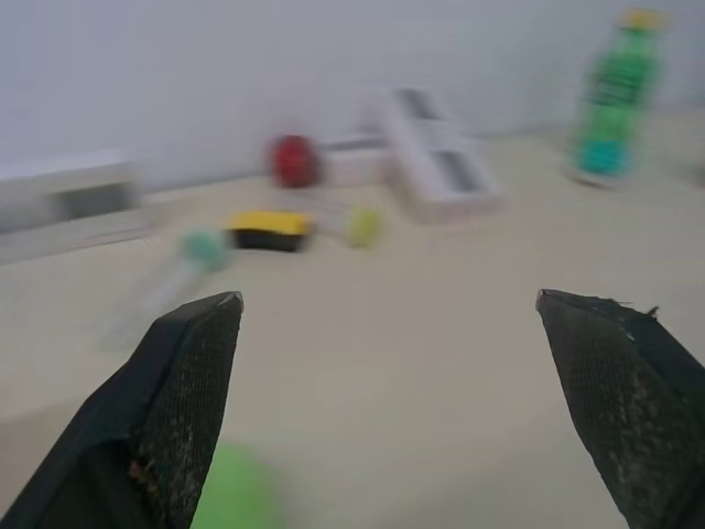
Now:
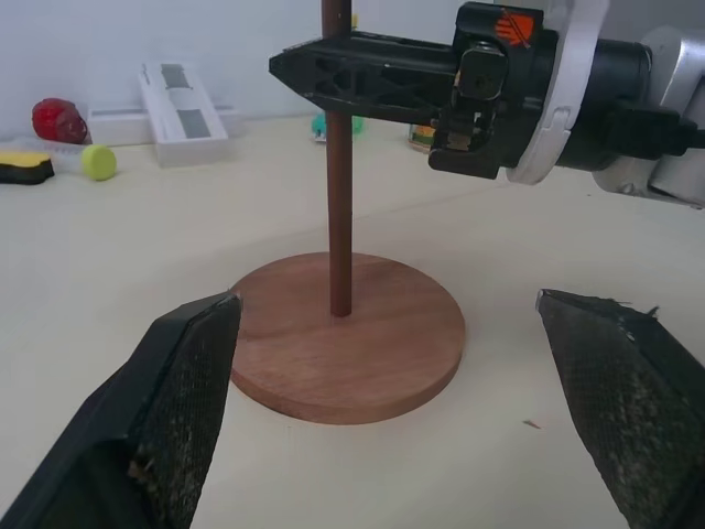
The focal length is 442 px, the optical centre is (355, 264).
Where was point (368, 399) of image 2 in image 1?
out of view
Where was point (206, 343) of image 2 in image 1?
on the gripper
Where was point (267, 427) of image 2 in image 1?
out of view
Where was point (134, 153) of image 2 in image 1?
[376, 200]
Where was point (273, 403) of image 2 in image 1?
out of view
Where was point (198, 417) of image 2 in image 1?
on the gripper
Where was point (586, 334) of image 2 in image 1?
on the gripper
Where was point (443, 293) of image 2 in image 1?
out of view
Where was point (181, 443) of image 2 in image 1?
on the gripper
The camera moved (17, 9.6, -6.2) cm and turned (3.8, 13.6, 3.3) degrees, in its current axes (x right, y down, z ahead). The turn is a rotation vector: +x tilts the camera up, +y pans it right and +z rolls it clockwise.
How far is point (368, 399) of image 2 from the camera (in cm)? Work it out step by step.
Match in image 1: out of view, so can't triangulate
Depth ≈ 19.7 cm
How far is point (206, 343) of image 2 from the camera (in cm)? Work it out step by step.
Match in image 1: it moves with the camera, so can't triangulate
Depth ≈ 7.9 cm
